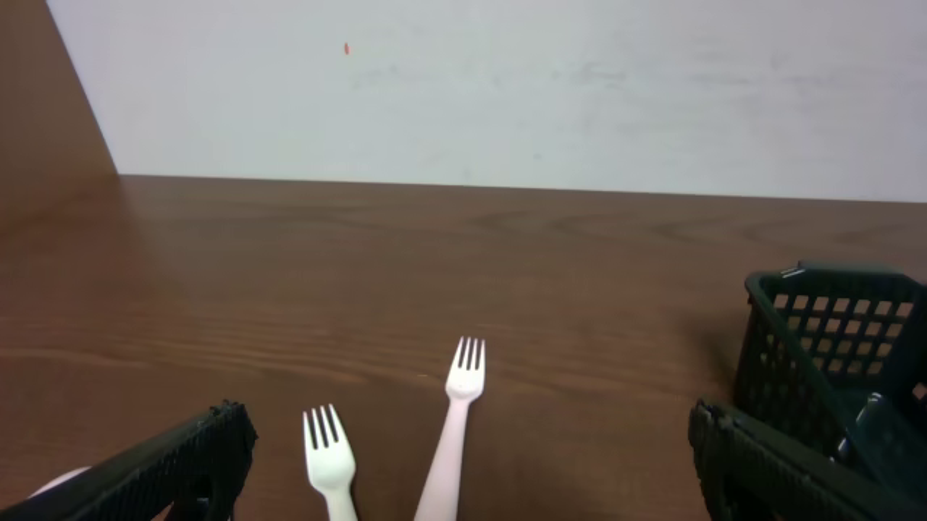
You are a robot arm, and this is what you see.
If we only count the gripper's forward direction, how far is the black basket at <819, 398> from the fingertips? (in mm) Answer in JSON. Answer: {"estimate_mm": 96}
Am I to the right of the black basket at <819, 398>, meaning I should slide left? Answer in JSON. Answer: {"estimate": false}
